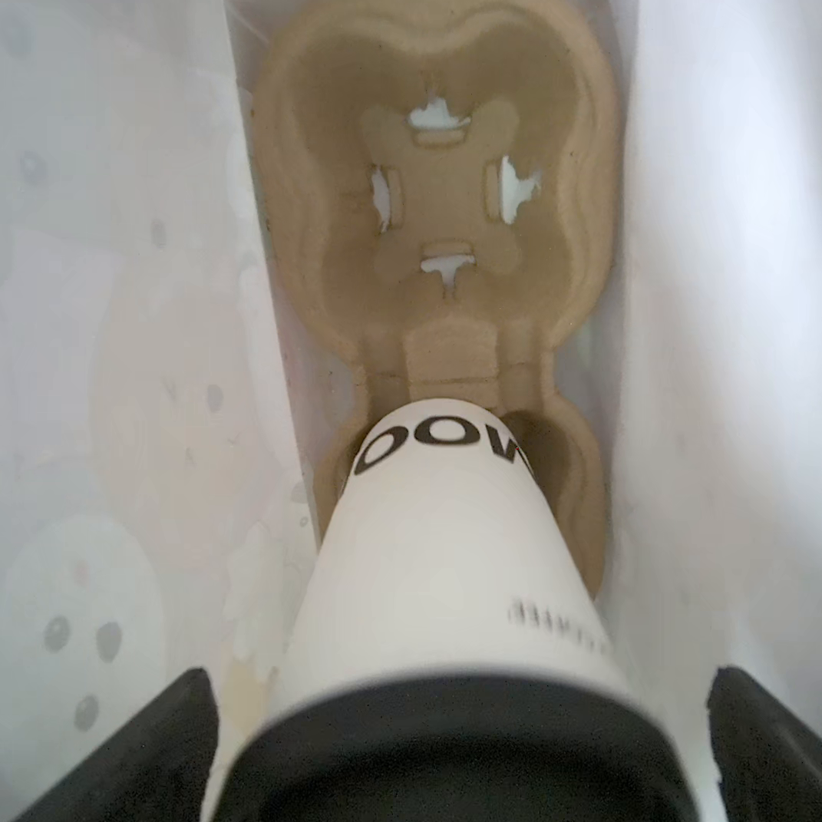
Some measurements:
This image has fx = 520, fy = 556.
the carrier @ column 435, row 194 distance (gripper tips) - 0.148 metres
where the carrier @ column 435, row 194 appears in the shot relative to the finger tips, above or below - above
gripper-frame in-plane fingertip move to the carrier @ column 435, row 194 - 0.011 metres to the left, then 0.068 metres up
